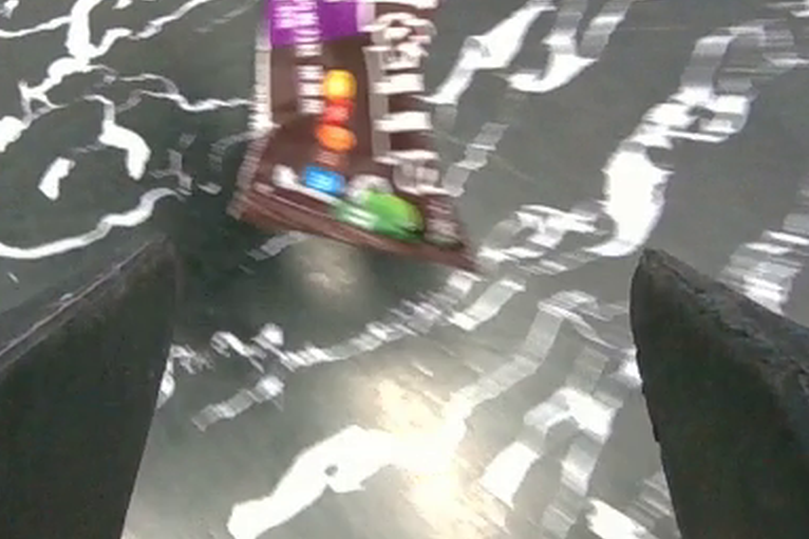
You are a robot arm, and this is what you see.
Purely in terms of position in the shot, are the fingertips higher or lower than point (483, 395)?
Higher

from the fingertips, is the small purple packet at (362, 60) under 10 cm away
Yes

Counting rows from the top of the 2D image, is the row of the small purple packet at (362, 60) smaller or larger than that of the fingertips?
Smaller

